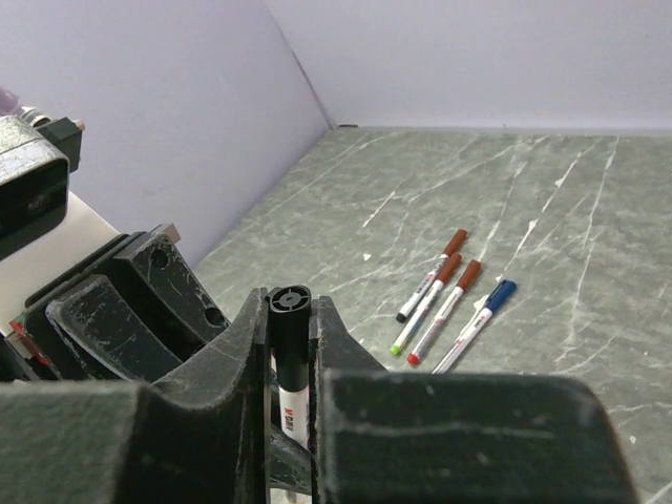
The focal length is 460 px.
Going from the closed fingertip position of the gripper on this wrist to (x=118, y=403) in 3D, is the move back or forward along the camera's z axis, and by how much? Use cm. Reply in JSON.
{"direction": "back", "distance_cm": 11.3}

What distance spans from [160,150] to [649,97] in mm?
684

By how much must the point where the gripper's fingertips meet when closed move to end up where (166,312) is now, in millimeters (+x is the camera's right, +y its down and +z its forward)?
(-54, 6, 27)

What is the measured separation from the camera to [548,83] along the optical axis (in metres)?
0.605

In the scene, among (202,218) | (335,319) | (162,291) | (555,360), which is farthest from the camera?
(202,218)

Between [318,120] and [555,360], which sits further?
[318,120]

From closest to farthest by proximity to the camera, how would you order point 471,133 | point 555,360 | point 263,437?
point 263,437 < point 555,360 < point 471,133

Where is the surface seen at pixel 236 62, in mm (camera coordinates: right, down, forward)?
(-177, -337, 800)

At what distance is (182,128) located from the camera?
755 mm

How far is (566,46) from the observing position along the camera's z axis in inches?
21.86

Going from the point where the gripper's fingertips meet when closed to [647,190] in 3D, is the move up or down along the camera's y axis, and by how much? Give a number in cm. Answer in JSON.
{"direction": "up", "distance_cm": 8.3}

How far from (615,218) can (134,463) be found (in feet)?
1.790

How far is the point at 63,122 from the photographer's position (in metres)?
0.158

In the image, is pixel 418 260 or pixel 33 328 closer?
pixel 33 328

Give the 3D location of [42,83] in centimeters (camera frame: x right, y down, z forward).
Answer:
(-40.7, -23.4, 60.7)

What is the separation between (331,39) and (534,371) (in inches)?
24.84

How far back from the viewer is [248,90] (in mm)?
826

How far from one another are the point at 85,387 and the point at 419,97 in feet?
2.594

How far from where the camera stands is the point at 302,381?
5.80 inches

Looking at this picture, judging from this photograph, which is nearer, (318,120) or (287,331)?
(287,331)

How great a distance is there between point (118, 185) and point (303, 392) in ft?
2.168

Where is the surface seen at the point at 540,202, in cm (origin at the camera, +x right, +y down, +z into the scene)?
(24.1, -5.9, 54.9)

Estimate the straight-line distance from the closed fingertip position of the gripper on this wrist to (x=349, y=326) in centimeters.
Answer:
40.3

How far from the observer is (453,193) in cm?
63.0

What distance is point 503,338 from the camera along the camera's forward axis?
0.446 meters

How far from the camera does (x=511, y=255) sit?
1.677 ft

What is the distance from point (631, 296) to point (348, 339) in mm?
412
